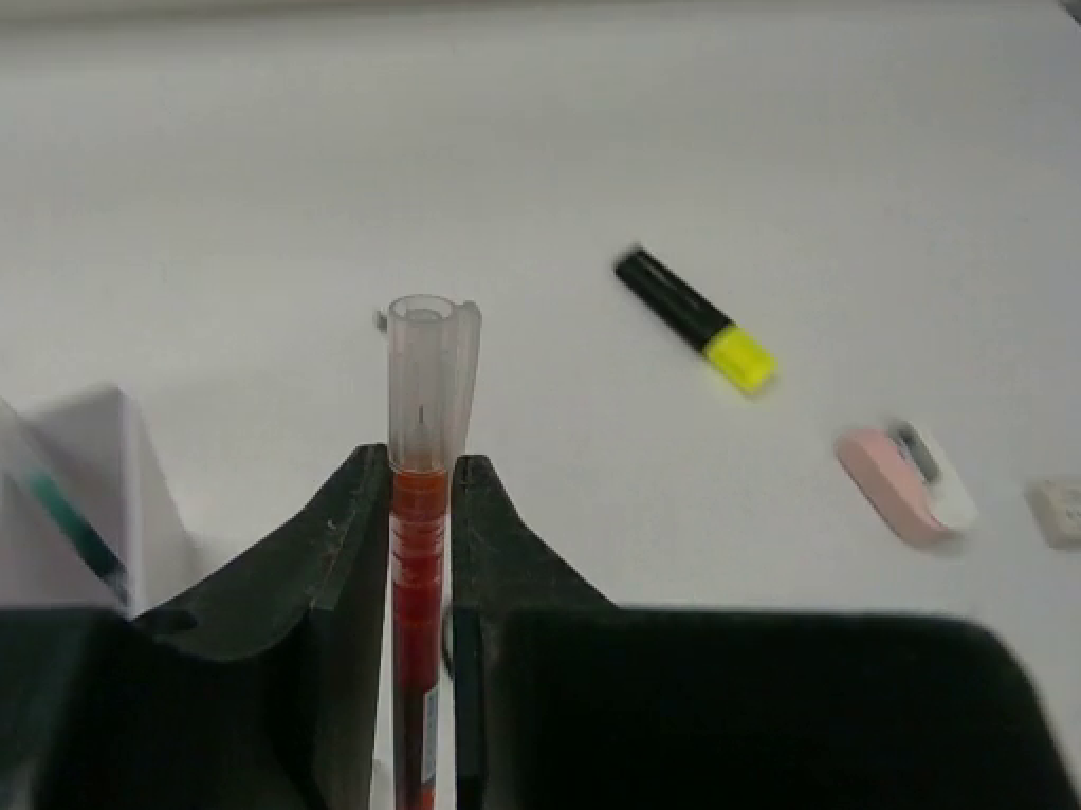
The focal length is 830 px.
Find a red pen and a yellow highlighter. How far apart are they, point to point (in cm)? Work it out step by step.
Red pen: pixel (441, 402), depth ~ 13.8 cm
Yellow highlighter: pixel (745, 362), depth ~ 44.2 cm
Offset in the image plane ~ 16.1 cm
Depth offset = 44.2 - 13.8 = 30.4 cm
Straight-line distance = sqrt(offset in the image plane**2 + depth offset**2) = sqrt(16.1**2 + 30.4**2) = 34.4 cm
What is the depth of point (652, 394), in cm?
44.4
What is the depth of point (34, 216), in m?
0.456
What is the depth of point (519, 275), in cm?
47.2
